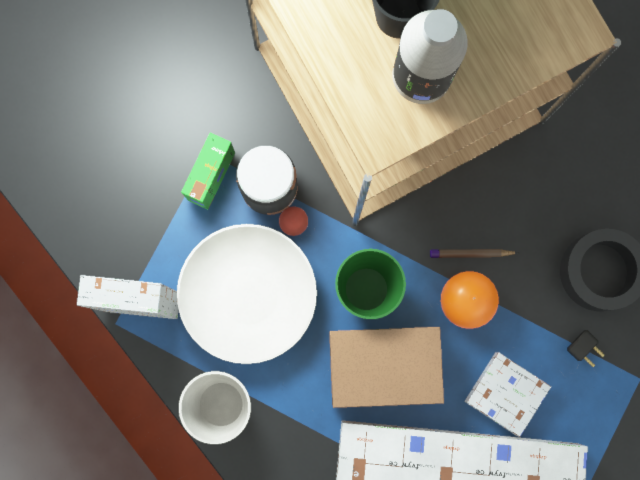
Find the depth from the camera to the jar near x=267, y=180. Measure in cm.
136 cm

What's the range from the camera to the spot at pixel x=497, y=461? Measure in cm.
138 cm

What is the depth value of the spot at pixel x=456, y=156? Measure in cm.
147 cm

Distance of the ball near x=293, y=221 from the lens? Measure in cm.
143 cm

